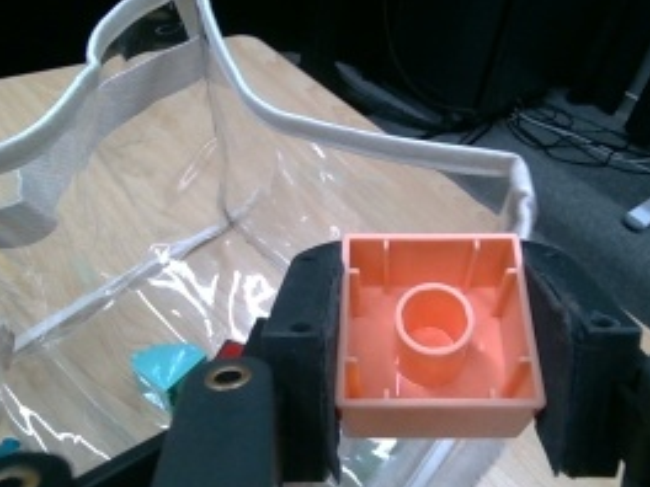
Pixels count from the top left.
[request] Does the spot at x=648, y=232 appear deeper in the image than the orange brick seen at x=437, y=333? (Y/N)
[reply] Y
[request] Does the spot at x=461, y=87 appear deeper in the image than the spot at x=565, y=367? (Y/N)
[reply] Y
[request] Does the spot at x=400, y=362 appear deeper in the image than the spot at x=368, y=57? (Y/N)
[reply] N
